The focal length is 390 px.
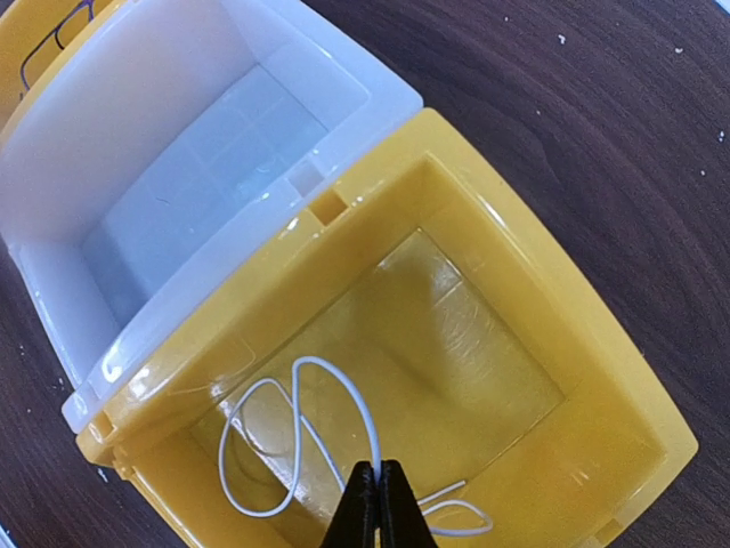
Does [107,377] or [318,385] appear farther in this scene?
[318,385]

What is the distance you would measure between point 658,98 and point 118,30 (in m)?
0.26

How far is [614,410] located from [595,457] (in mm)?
22

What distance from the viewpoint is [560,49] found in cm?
16.6

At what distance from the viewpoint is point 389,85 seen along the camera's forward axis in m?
0.09

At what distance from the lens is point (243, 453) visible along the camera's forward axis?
159 mm

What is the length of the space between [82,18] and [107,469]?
278 millimetres

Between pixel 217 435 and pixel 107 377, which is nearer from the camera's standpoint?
pixel 107 377

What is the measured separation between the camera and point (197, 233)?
17.1 centimetres

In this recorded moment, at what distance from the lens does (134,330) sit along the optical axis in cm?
8.9

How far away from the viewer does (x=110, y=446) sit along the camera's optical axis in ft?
0.29

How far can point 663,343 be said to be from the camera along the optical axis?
0.485 ft

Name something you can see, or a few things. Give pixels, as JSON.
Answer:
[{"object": "white cable", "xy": [298, 426]}]

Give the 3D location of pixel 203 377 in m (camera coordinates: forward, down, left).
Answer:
(0.104, 0.031, 0.049)

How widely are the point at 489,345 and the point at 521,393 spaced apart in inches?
1.02

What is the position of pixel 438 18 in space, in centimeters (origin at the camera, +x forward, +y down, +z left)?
(17.3, -13.4, -3.6)

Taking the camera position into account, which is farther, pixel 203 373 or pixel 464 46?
pixel 464 46

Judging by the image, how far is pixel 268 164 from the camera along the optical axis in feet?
0.56
